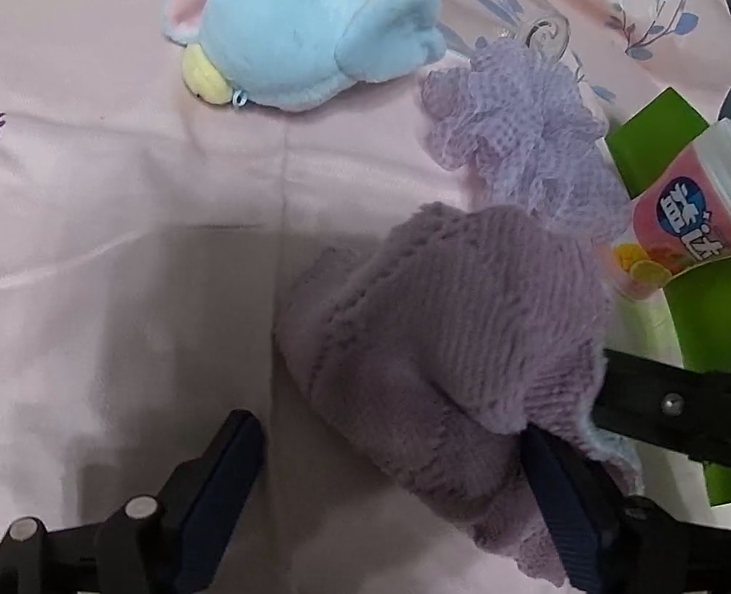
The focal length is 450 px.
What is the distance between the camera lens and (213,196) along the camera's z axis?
138mm

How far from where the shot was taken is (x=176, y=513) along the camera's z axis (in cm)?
7.1

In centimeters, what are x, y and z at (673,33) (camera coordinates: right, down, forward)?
(42.1, -37.6, 43.2)

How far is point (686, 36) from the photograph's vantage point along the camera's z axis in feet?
1.432

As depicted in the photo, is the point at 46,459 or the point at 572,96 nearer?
the point at 46,459

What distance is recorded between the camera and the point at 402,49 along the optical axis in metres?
0.151

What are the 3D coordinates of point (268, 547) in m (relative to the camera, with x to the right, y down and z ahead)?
(-0.027, 0.065, 0.102)

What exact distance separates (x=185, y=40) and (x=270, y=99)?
5.6 cm

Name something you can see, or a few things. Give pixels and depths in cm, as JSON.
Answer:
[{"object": "fluffy cloth", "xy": [455, 367], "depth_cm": 9.0}, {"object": "pink bedsheet", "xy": [33, 192], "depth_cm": 11.1}]

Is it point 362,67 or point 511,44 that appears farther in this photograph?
point 511,44

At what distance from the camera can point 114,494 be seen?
92 millimetres

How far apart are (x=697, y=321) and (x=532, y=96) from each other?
0.160 meters

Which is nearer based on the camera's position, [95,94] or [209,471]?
[209,471]

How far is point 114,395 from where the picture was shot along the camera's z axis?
103 mm

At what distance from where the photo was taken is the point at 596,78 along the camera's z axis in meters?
0.339

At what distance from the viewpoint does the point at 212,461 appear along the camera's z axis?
87 millimetres

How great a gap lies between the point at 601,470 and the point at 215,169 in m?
0.144

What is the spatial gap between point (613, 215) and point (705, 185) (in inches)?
1.93
